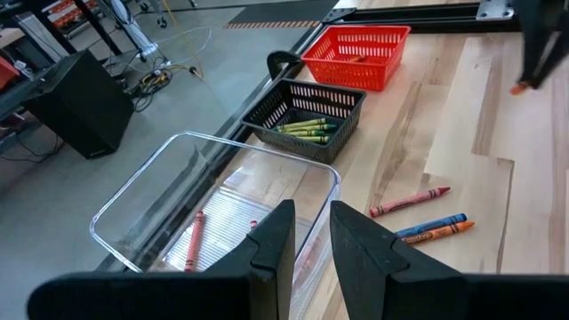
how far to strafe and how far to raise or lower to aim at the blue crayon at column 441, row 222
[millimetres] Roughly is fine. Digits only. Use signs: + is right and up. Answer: +148, -104
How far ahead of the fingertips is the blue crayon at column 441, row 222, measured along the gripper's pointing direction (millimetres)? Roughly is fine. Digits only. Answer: 160
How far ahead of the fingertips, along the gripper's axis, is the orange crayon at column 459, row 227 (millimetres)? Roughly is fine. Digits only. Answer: 152
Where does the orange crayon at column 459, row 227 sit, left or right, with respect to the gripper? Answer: right
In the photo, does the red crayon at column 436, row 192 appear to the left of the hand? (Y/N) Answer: N
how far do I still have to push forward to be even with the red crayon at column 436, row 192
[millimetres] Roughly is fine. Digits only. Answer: 193
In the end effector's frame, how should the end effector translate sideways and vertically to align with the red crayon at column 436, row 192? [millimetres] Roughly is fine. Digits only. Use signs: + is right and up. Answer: +155, -85
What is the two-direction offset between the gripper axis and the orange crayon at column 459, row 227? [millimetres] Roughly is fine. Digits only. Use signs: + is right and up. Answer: +163, -104
